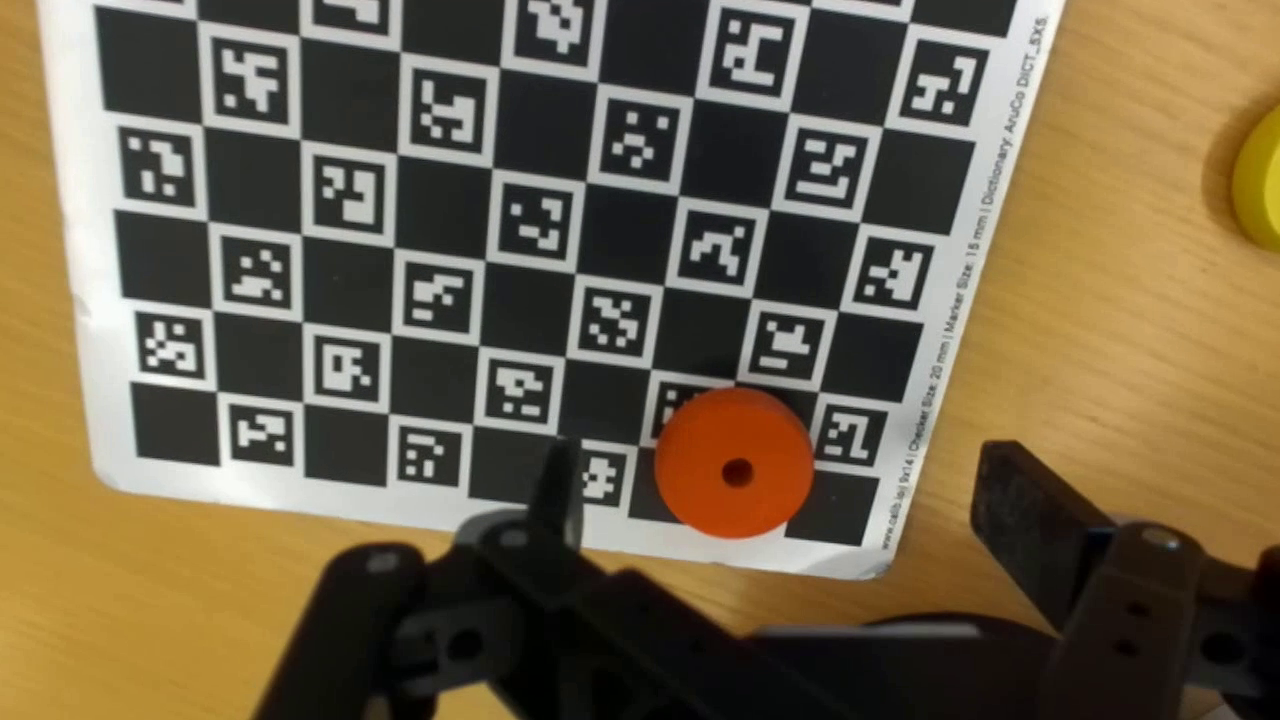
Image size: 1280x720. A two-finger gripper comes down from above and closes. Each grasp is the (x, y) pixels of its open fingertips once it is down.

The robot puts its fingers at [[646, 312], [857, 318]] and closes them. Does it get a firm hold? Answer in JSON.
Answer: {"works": false, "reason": "misses"}

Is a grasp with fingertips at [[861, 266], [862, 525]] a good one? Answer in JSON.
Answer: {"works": false, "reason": "misses"}

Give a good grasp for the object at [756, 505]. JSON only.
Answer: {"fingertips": [[614, 484], [852, 428]]}

